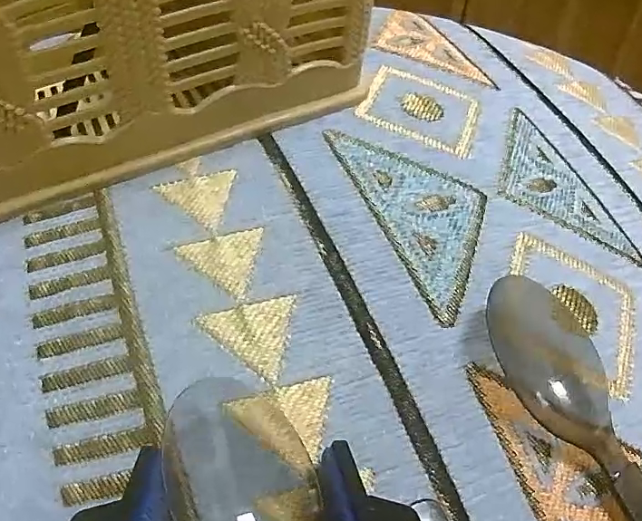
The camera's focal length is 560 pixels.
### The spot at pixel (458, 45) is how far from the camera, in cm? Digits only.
26

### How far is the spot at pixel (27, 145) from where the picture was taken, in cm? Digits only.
16

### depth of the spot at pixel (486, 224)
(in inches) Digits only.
7

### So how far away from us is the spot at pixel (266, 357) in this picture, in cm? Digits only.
14

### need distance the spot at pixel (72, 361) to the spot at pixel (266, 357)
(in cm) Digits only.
5

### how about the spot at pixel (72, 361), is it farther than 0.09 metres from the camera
Yes.

